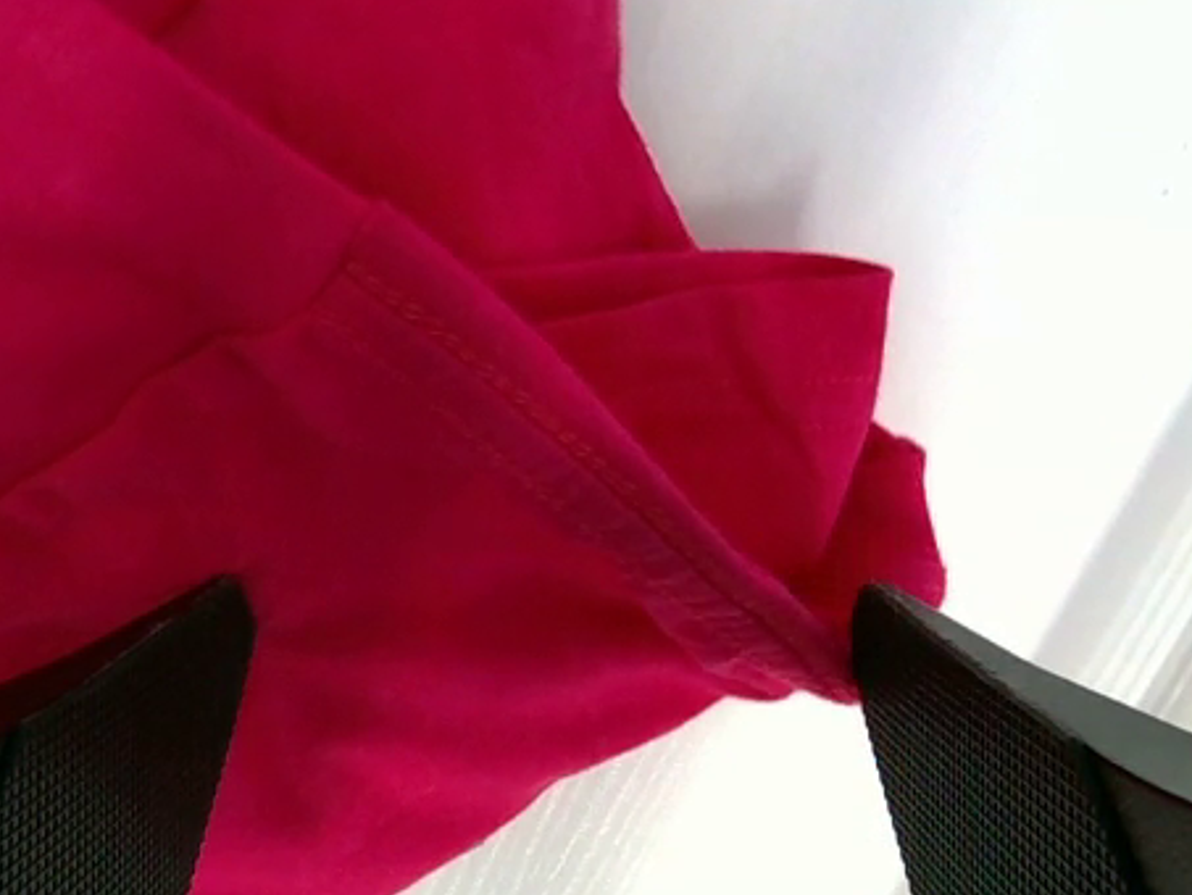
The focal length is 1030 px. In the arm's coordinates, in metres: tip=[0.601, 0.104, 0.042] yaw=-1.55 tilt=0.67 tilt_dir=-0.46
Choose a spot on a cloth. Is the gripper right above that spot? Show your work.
Cloth: pixel (198, 217)
Going straight down, the gripper lands at: (541, 591)
Gap right in the picture ~ -0.042 m
Gap up in the picture ~ 0.053 m
Picture right, in the arm's axes = (cos(yaw), sin(yaw)) = (cos(-1.55), sin(-1.55)) = (0.021, -1.000)
Picture up, in the arm's axes = (-sin(yaw), cos(yaw)) = (1.000, 0.021)
Move = gap right * picture right + gap up * picture up = -0.042 * (0.021, -1.000) + 0.053 * (1.000, 0.021) = (0.052, 0.043) m
Goal = tip + move = (0.601, 0.104) + (0.052, 0.043) = (0.653, 0.147) m
Distance to move = sqrt(0.052**2 + 0.043**2) = 0.067 m
Lined up (within 0.02 m)? 0.067 >= 0.02, so no
